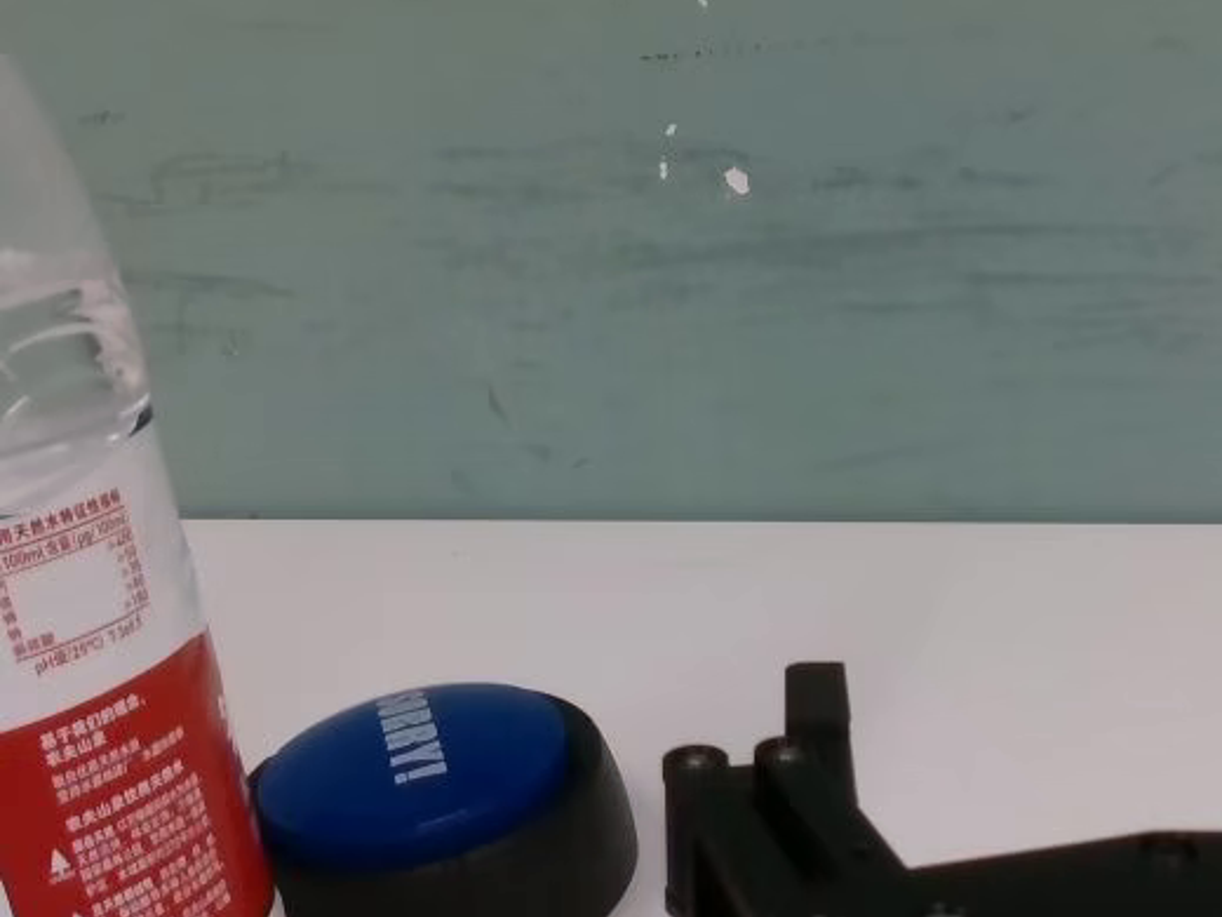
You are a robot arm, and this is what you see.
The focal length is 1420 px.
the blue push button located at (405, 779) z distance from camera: 28.7 cm
